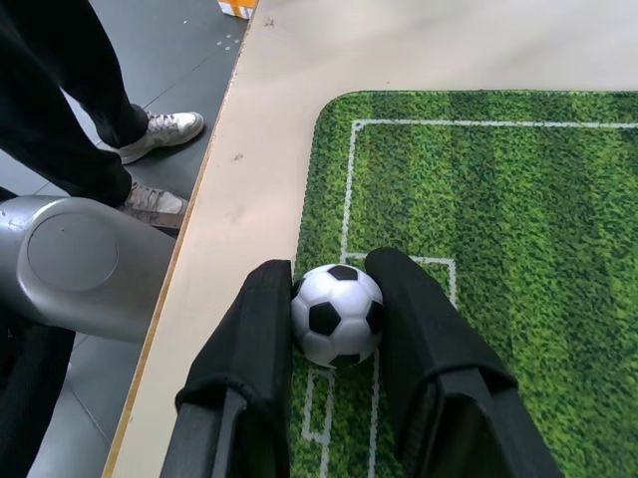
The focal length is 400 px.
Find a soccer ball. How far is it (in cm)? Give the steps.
Pixel: (337, 299)
Endpoints: (337, 265), (337, 366)
Size in the image = 366 - 265 = 101 px
Real size ≈ 2.1 cm
Distance from the camera = focal length × real size / size in the image = 400 × 2.1 / 101 = 8.3 cm
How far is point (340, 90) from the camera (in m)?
0.141
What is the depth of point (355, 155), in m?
0.125
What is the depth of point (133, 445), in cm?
9.7
